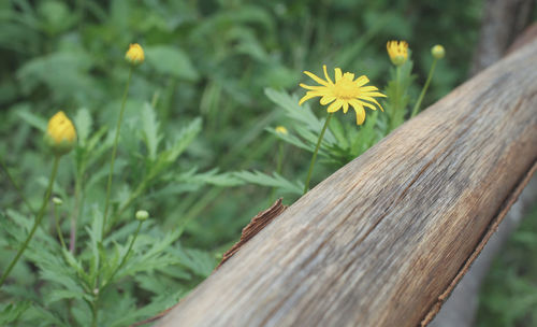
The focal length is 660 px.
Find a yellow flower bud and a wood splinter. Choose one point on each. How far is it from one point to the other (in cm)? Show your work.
Yellow flower bud: at (60, 133), depth: about 28.8 cm
Wood splinter: at (254, 228), depth: about 30.8 cm
Difference in the image plane: about 9.4 cm
Depth difference = 30.8 - 28.8 = 2.0 cm
Distance = sqrt(difference in the image plane^2 + depth difference^2) = sqrt(9.4^2 + 2.0^2) = 9.6 cm
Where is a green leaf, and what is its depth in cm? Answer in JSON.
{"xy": [271, 181], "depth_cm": 39.4}
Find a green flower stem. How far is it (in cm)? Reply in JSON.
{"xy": [114, 150], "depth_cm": 36.5}
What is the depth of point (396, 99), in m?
0.410
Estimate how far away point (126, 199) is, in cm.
44.7
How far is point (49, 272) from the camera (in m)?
0.360
